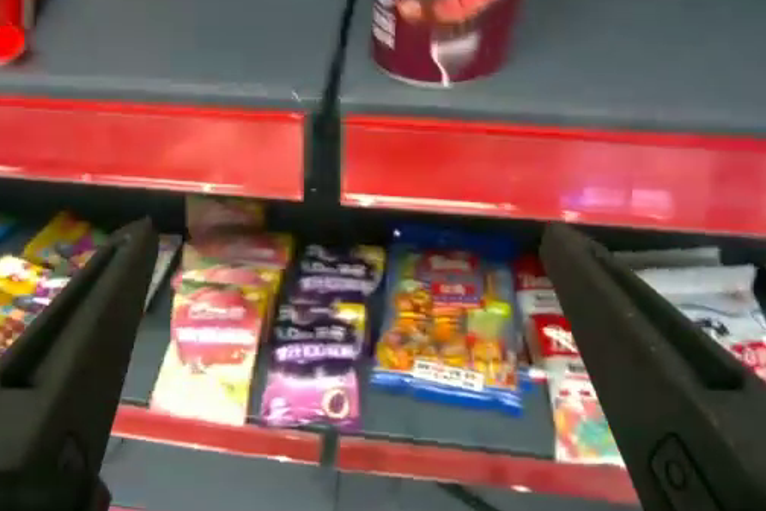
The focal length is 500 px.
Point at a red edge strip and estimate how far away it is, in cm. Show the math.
Location: (161, 146)
Opposite edges: (63, 182), (69, 101)
Apparent span = sqrt((69 - 63)**2 + (182 - 101)**2) = 81 px
Physical span ~ 3.9 cm
Depth = focal length * physical span / apparent span = 500 * 3.9 / 81 = 24.1 cm
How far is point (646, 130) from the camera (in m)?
0.20
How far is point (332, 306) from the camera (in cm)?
60.6
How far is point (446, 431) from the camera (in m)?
0.53
